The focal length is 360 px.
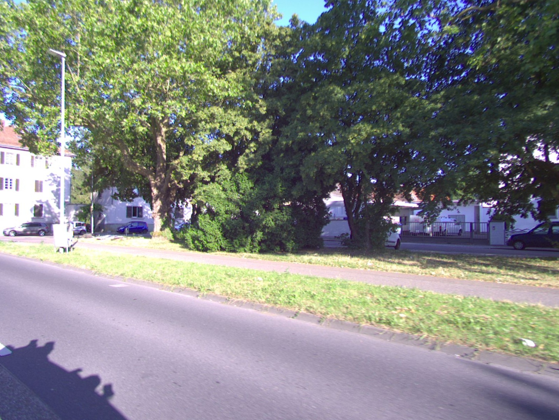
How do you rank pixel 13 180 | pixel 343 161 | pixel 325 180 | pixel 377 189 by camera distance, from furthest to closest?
pixel 13 180 > pixel 377 189 > pixel 325 180 > pixel 343 161

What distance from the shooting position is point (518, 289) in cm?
842

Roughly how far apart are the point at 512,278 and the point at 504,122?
4348mm

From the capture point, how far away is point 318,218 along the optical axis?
18.8 meters

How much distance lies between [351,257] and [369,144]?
5.10m

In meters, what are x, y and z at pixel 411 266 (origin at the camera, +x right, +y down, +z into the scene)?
(4.46, 1.86, 12.62)

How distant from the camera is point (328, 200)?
19294 mm

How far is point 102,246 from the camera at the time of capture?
2256cm

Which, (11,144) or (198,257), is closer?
(198,257)

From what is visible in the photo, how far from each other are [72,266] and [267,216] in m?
7.71

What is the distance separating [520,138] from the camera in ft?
34.5

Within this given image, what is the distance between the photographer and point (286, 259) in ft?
47.7

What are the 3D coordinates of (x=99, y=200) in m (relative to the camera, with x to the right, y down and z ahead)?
(-25.94, -1.33, 50.57)

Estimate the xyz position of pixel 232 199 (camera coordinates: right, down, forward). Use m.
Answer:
(-2.21, -0.47, 16.73)

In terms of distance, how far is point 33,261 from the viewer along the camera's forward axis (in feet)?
44.0

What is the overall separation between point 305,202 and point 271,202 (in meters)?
1.65

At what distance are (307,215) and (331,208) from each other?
1.29 metres

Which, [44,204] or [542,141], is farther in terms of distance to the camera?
[44,204]

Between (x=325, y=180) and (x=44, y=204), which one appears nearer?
(x=325, y=180)

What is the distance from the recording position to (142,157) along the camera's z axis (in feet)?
100

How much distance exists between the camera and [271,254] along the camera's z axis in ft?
53.9

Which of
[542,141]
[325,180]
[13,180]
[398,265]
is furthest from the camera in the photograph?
[13,180]

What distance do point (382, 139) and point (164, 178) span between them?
48.0ft
